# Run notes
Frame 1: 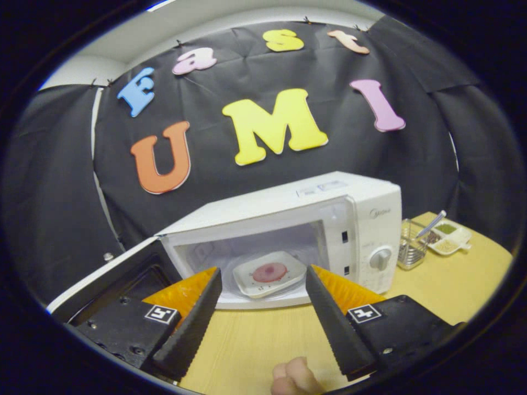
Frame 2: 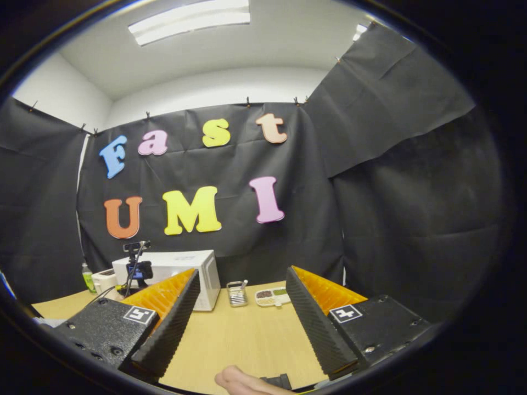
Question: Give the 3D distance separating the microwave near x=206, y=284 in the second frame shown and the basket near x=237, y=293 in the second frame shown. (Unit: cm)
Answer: about 15.3 centimetres

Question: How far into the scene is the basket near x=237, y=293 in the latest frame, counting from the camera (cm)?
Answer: about 63.1 centimetres

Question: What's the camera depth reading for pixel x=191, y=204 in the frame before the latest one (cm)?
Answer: about 62.4 centimetres

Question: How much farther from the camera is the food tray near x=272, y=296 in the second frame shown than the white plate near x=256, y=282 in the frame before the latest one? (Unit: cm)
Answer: 28.7 centimetres

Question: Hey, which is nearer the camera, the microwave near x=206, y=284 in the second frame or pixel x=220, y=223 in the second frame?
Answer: the microwave near x=206, y=284 in the second frame

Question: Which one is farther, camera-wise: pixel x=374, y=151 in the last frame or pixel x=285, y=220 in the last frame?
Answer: pixel x=285, y=220 in the last frame

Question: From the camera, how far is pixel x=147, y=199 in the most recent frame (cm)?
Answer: about 92.1 centimetres

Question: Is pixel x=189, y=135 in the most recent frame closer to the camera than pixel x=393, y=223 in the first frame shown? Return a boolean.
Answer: false

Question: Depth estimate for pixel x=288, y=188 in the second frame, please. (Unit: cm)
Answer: about 106.0 centimetres

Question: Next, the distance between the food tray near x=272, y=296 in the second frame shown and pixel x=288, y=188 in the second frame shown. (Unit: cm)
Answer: about 69.0 centimetres

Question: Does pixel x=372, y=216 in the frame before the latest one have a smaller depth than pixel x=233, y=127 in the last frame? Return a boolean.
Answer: true

